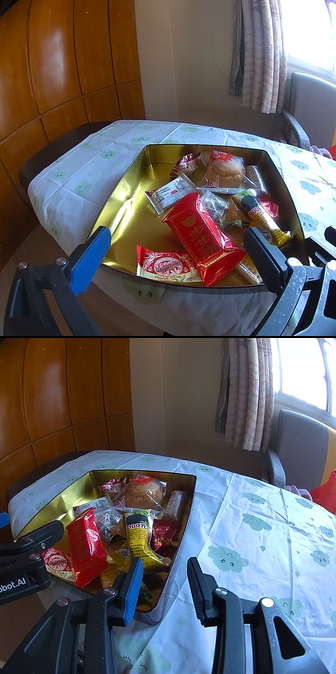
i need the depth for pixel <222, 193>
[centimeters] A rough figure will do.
24
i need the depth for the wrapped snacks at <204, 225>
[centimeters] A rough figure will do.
18
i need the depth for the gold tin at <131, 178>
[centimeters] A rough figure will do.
31
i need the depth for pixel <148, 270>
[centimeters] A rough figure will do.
16
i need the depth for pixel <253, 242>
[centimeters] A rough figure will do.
8
